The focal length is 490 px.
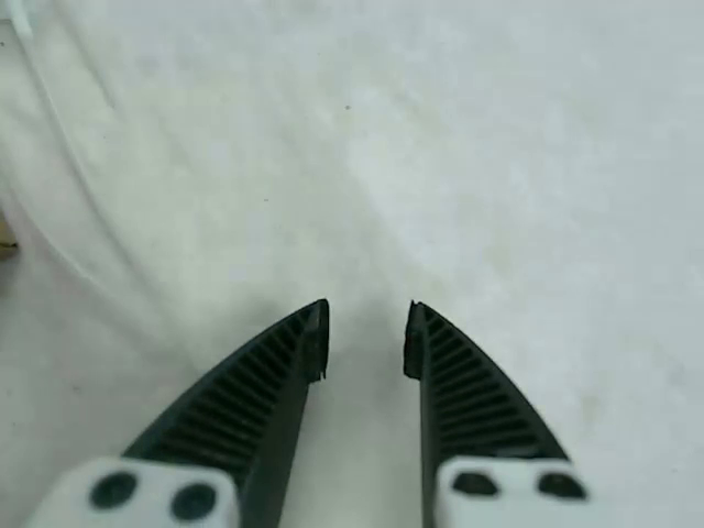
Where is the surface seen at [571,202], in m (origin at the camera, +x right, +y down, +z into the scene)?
(0.062, -0.018, 0.148)

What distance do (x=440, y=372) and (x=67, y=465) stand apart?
117mm

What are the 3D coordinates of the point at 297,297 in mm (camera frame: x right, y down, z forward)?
(-19, 10, 149)

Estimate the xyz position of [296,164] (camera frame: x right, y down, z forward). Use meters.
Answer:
(-0.020, -0.031, 0.154)

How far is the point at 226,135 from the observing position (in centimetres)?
15.6

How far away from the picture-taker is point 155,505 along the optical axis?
0.224ft

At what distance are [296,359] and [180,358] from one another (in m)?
0.053

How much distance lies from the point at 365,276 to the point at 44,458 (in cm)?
10.9

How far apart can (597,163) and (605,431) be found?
0.078 m

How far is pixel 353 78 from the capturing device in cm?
15.6

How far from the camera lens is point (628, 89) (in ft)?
0.499

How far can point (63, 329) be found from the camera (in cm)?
15.1

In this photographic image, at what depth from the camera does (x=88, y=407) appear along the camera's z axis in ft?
0.487

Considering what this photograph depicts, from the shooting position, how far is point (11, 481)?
146mm

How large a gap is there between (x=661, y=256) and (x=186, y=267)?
14.1 cm

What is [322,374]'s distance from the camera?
0.135 m

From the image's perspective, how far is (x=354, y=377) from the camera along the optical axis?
0.477 feet

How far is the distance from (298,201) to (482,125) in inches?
2.40
